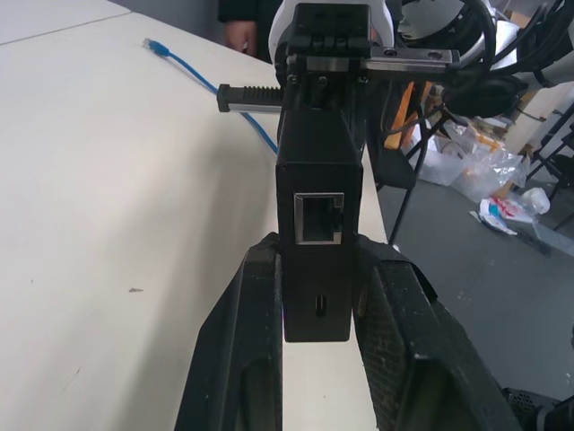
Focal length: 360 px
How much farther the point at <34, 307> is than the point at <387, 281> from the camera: 3.3 in.
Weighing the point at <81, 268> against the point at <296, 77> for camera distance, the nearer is the point at <296, 77>.
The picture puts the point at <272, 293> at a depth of 2.8 in.
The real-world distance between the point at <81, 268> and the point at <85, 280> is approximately 0.3 in.
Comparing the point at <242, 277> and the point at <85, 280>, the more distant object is the point at <85, 280>.
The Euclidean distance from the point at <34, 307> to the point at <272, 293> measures 5.5 in.
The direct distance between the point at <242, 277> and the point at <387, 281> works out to 1.2 in.
